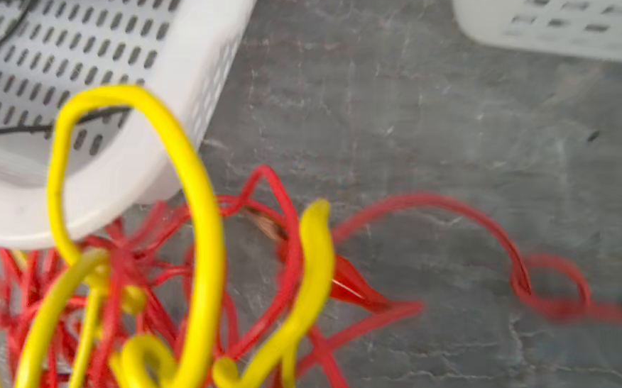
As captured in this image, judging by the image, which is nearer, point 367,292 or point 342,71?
point 367,292

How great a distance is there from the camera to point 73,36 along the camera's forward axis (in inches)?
9.10

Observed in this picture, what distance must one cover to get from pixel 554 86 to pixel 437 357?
10.9 cm

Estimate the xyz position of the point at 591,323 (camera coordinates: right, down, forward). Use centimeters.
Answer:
(8.9, 4.0, 18.8)

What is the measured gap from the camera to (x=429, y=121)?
212 millimetres

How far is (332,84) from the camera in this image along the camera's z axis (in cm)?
22.0

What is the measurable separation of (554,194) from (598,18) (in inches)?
2.32

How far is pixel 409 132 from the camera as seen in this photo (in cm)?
21.1

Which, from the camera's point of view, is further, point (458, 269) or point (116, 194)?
point (458, 269)

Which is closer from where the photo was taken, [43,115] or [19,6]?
[43,115]

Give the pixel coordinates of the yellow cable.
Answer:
(215,262)

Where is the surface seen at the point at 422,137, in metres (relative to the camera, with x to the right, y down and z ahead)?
(0.042, -0.022, 0.210)

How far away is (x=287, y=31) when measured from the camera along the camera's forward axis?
0.753ft

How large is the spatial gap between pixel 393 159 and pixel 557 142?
2.28 inches

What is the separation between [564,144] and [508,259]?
0.048 metres

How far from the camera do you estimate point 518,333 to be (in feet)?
0.616

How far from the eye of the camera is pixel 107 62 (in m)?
0.225

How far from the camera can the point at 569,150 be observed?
0.675ft
